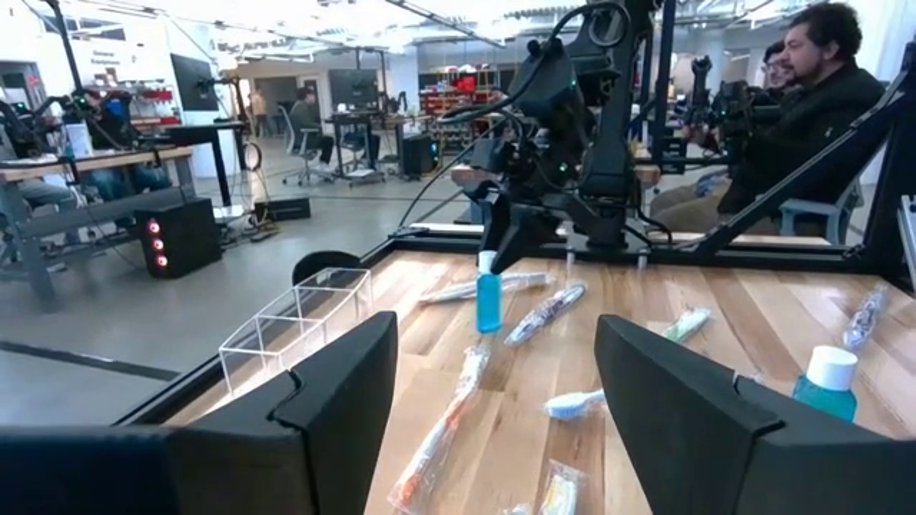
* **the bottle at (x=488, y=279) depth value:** 51 cm
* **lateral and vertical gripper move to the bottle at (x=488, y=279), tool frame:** right 2 cm and down 14 cm
